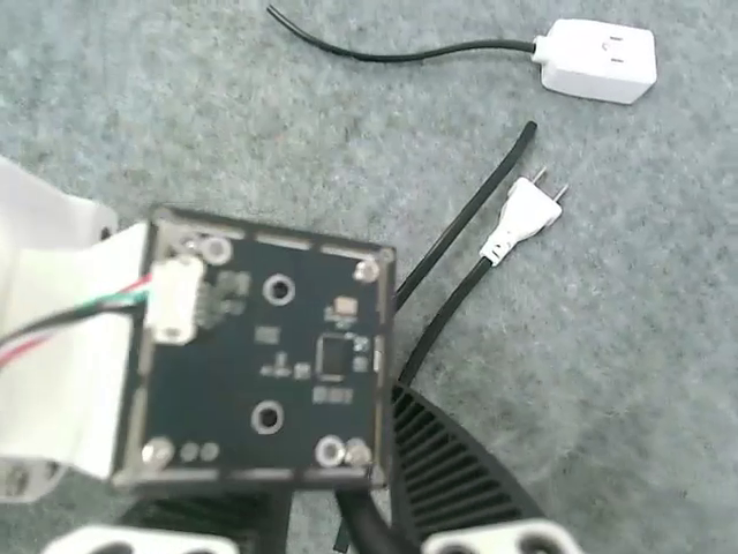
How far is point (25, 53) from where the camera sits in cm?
23.2

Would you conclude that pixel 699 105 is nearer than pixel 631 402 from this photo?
No

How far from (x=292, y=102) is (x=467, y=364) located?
0.143 metres

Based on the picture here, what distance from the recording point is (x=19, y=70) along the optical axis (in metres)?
0.229

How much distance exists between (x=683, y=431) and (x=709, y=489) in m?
0.027

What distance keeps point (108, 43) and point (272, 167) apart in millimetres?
95

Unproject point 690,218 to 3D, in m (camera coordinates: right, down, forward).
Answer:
(0.155, -0.025, 0.249)

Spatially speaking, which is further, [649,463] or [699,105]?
[699,105]

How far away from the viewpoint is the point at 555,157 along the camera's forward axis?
246 millimetres

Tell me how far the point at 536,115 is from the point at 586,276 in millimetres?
79

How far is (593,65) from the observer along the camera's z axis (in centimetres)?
23.2

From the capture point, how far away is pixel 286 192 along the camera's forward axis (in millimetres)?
233

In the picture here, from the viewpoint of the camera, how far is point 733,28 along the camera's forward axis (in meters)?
0.274

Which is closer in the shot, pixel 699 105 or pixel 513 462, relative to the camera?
pixel 513 462

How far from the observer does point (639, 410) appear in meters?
0.228

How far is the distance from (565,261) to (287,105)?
0.479ft

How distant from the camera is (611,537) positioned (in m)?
0.215

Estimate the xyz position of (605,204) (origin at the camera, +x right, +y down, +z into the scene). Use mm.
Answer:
(113, -31, 245)

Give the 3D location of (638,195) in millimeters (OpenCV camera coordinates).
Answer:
(130, -36, 248)

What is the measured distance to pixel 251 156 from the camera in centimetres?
23.6
